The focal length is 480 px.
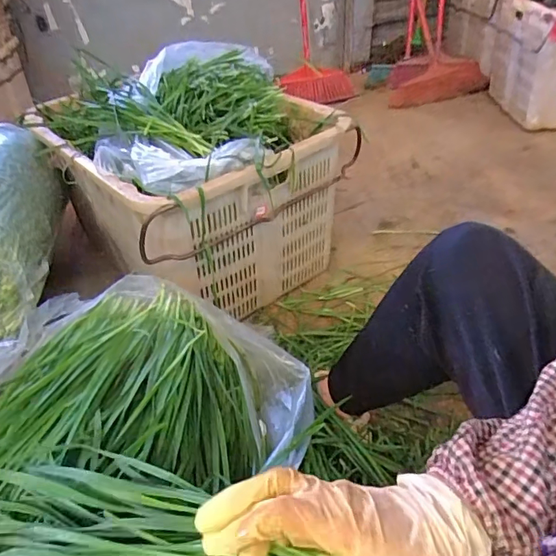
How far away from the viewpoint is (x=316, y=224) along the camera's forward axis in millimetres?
1041

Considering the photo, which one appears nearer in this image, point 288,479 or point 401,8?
point 288,479

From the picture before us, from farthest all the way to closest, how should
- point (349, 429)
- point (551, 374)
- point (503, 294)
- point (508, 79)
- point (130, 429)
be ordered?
1. point (508, 79)
2. point (349, 429)
3. point (130, 429)
4. point (503, 294)
5. point (551, 374)

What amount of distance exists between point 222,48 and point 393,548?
3.465ft

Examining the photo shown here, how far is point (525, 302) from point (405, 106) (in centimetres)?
157.6

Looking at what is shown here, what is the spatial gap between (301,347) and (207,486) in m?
0.459

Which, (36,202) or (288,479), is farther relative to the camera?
(36,202)

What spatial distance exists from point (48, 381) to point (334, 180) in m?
0.648

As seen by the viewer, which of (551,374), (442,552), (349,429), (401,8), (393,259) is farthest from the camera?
(401,8)

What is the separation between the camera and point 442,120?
1786 mm

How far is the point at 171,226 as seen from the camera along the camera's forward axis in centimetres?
80.2

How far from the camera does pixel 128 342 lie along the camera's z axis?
25.14 inches

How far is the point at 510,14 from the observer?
1.567 metres

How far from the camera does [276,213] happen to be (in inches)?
35.98

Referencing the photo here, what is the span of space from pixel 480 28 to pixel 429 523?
2.042 meters

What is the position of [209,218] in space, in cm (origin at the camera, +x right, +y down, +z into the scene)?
(-11.7, -10.0, 81.2)

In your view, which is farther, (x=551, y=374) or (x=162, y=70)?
(x=162, y=70)

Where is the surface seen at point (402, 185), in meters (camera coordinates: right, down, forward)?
(0.371, -0.277, 1.495)

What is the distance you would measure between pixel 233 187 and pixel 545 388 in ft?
1.900

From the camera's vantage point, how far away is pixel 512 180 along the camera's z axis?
4.977 ft

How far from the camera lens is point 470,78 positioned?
6.291ft

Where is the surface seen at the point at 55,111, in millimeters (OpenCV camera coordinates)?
(-511, -381, 1089)

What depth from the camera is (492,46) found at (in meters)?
1.787
